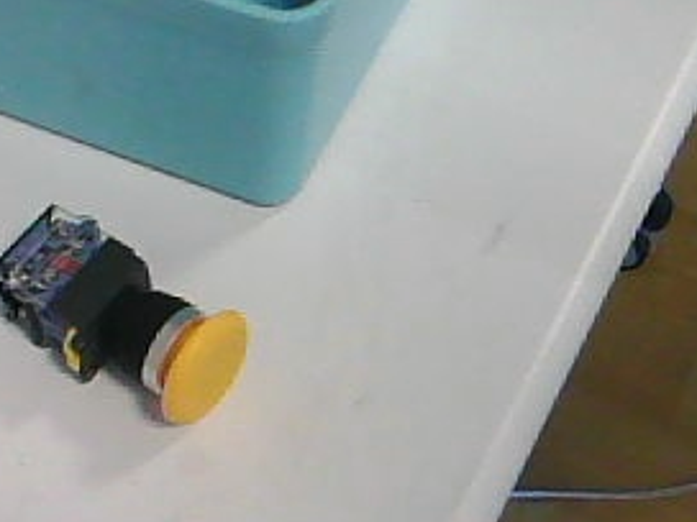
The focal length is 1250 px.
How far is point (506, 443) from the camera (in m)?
0.374
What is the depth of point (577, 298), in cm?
39.8
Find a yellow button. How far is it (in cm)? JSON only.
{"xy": [206, 359], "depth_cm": 36.4}
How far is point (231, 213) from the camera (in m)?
0.422
